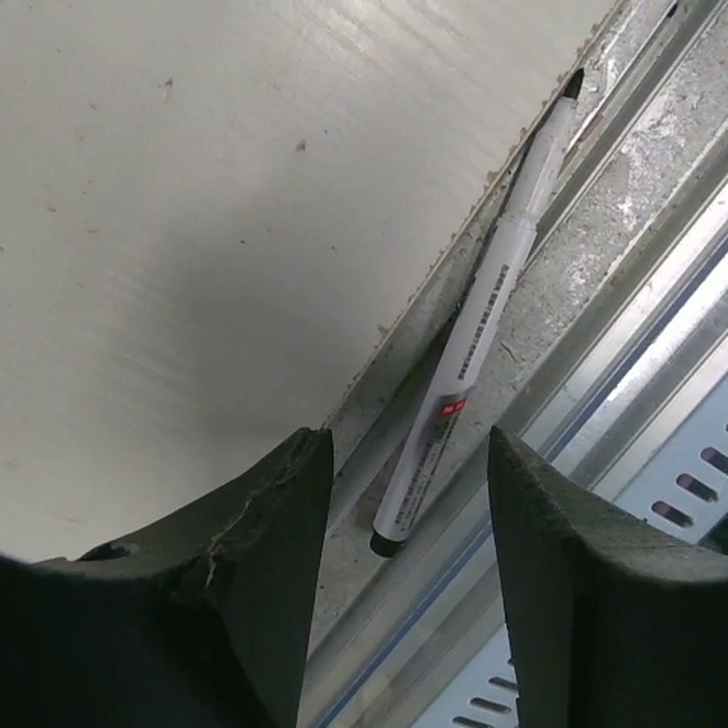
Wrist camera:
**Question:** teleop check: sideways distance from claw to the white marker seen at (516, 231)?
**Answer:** right 2.5 centimeters

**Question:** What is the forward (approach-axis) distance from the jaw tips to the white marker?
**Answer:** around 3.3 centimeters

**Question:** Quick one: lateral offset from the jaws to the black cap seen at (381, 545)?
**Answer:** left 0.7 centimeters

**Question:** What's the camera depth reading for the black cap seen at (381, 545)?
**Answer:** around 17.0 centimeters

